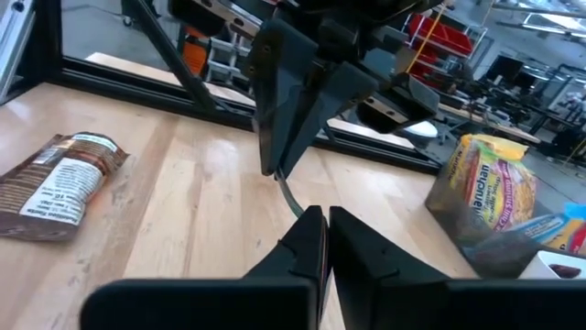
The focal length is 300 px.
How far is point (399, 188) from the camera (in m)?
0.523
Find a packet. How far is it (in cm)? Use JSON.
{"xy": [51, 183], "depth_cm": 24.6}
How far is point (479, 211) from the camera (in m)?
0.429
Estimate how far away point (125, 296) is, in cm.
3.5
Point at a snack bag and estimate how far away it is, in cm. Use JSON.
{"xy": [499, 196], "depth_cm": 43.7}
